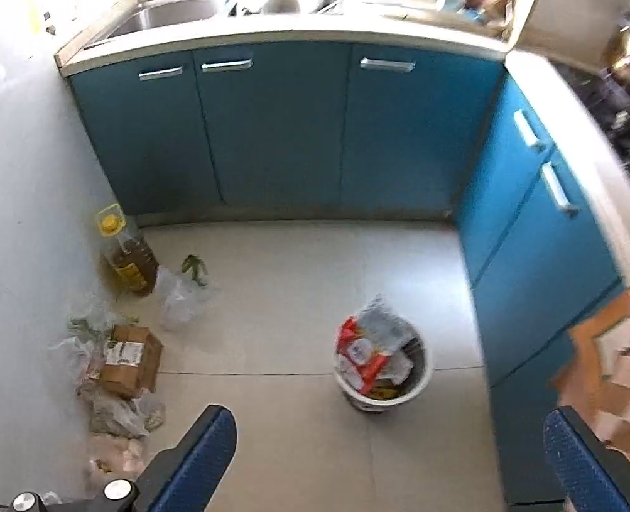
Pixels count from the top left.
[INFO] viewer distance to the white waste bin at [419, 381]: 83 cm.
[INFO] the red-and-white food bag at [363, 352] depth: 87 cm.
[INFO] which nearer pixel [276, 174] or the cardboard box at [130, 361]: The cardboard box at [130, 361].
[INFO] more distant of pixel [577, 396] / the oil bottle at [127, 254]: The oil bottle at [127, 254].
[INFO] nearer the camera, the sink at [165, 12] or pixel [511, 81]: Pixel [511, 81].
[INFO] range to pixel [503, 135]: 86 cm.
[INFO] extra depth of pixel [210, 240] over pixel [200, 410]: 36 cm.
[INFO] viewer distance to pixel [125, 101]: 92 cm.
